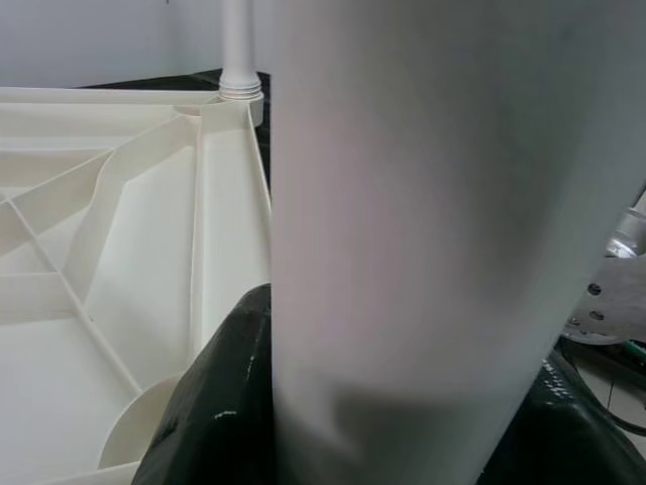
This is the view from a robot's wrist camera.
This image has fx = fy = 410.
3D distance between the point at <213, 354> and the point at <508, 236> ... 5 cm.
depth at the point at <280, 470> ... 6 cm.
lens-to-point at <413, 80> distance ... 4 cm.
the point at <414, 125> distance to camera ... 5 cm.
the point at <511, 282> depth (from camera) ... 5 cm.
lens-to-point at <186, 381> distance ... 6 cm.
